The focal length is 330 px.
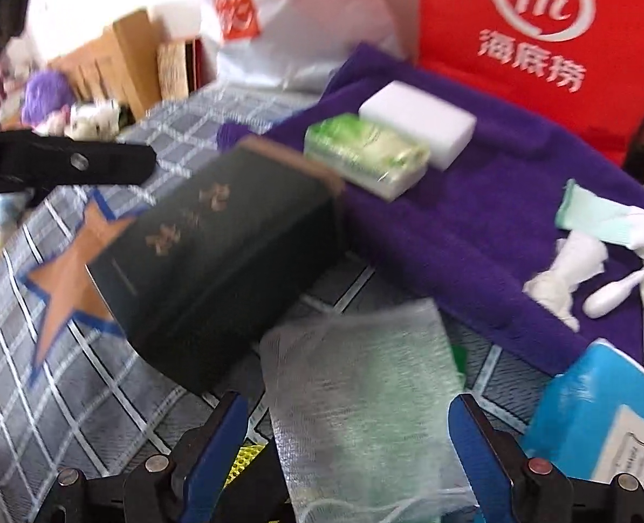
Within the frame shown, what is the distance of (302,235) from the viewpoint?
154 millimetres

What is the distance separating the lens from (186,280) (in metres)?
0.126

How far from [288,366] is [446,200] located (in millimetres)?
152

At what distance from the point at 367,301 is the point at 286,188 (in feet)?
0.247

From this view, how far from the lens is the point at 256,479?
10.9 cm

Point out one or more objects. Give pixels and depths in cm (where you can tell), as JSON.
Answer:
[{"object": "blue wipes pack", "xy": [617, 435], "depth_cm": 7.1}, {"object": "pale mesh pouch", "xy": [364, 408]}, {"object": "box", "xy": [224, 262], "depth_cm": 13.2}]

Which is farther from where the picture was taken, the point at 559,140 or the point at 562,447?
the point at 559,140

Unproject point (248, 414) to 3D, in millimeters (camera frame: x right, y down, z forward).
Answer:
(-38, 74, 150)

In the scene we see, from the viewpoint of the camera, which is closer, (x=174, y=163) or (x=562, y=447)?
(x=562, y=447)

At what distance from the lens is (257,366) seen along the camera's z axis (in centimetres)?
16.5

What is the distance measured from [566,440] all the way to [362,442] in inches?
3.43

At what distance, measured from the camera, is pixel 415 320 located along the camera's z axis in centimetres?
16.8

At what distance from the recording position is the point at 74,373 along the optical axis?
6.56 inches

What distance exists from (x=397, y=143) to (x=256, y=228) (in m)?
0.124

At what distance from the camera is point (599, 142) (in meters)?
0.206

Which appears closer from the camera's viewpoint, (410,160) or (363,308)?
(363,308)

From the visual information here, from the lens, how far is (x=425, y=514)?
10.0 centimetres

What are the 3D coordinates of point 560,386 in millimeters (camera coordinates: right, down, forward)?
(107, 53, 113)
